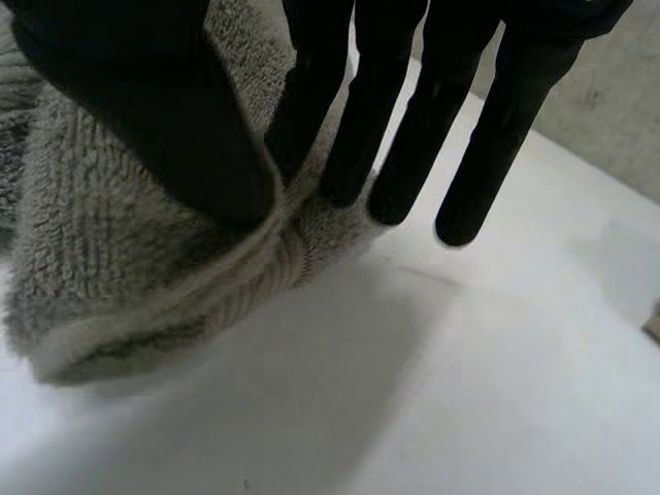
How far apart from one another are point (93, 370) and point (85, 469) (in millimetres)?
26

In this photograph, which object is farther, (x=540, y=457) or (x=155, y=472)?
(x=540, y=457)

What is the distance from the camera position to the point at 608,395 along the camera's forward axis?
192 mm

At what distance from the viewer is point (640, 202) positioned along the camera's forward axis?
0.517m

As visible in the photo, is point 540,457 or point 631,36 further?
point 631,36

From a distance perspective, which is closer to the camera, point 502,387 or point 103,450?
point 103,450

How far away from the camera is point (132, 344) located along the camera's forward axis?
12.0 cm

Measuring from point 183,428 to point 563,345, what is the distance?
0.620ft

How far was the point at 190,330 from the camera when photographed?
13.1 cm

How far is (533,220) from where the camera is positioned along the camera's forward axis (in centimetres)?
32.3

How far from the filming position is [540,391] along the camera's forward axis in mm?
178

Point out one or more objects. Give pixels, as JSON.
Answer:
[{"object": "grey towel", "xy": [125, 268]}]

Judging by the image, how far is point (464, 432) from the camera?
147 millimetres

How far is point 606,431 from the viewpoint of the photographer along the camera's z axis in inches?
6.85

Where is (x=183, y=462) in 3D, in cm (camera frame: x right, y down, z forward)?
(-3.8, 5.8, 10.7)

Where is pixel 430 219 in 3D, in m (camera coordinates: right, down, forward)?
(0.066, -0.016, 0.259)

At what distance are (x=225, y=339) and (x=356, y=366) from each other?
0.161 ft

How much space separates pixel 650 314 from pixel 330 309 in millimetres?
242
